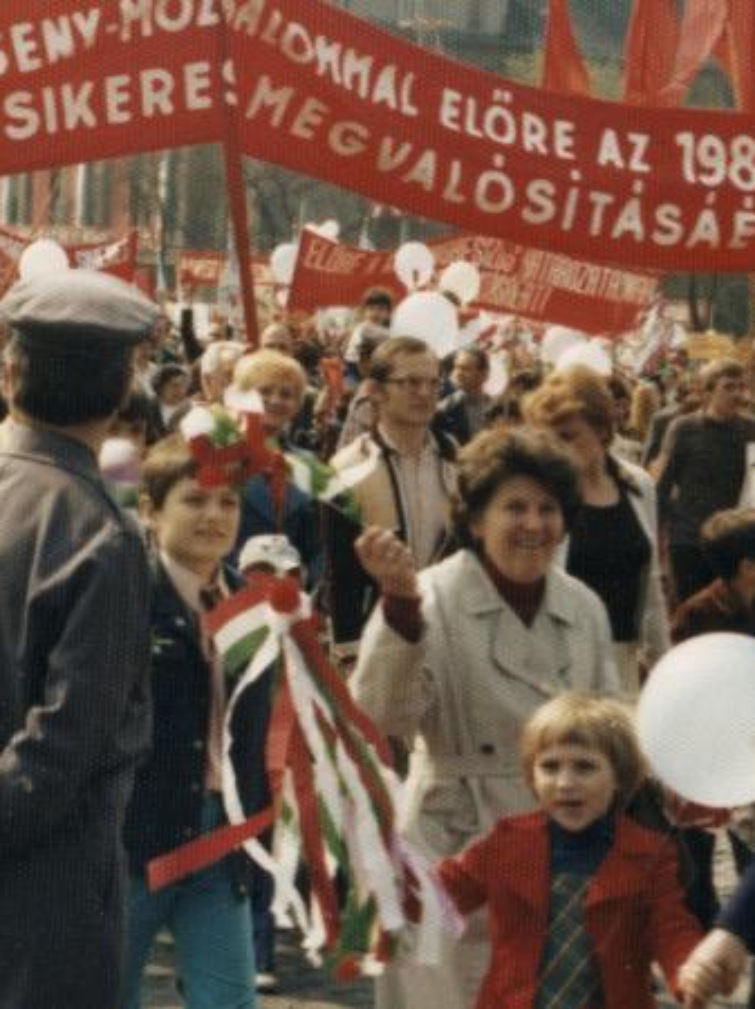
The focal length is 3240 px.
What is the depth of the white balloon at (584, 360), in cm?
1546.9
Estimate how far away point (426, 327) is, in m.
12.000
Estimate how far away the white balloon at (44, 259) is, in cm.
1400.0
